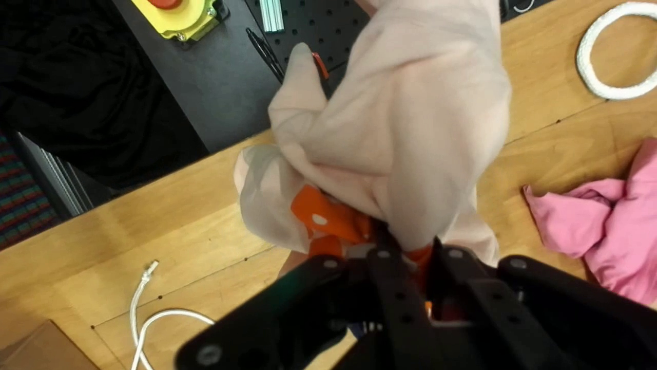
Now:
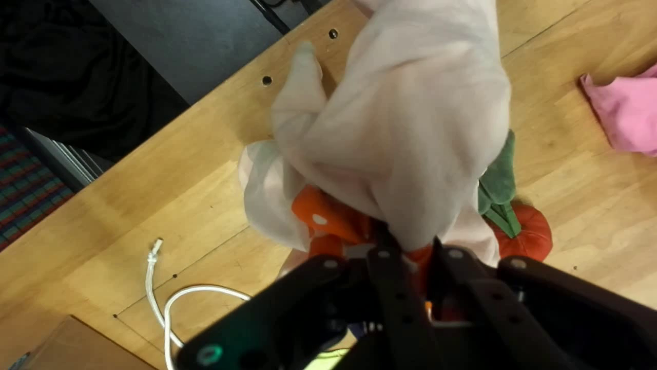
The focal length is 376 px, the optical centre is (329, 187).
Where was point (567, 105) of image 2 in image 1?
[512, 206]
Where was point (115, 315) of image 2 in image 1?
[92, 327]
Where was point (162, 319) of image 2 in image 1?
[137, 337]
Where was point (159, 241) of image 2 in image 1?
[155, 263]
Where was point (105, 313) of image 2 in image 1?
[84, 322]
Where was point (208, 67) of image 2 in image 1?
[231, 123]
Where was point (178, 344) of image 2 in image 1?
[145, 364]
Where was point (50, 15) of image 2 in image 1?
[74, 37]
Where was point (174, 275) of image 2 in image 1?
[160, 296]
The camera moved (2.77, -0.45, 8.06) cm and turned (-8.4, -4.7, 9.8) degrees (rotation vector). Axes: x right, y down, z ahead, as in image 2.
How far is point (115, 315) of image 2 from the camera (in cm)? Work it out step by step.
Same point in image 1: (92, 327)
Lens distortion: small
Corrected for the turn = (92, 327) rotated by (8.4, 4.7, -9.8) degrees = (163, 295)
Disparity in x = 163 − 115 = 48 px
Pixels from centre = 163 − 329 = -166 px
Depth = (focal length × move right − pixels from centre × move ahead) ÷ disparity = (376 × 2.77 − (-166) × 8.06) ÷ 48 = (1041.52 − (-1337.96)) ÷ 48 = 2379.48 ÷ 48 = 49.6 cm
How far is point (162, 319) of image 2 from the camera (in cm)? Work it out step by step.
Same point in image 1: (137, 337)
Lens distortion: small
Corrected for the turn = (137, 337) rotated by (8.4, 4.7, -9.8) degrees = (204, 298)
Disparity in x = 204 − 162 = 42 px
Pixels from centre = 204 − 329 = -125 px
Depth = (focal length × move right − pixels from centre × move ahead) ÷ disparity = (376 × 2.77 − (-125) × 8.06) ÷ 42 = (1041.52 − (-1007.5)) ÷ 42 = 2049.02 ÷ 42 = 48.8 cm
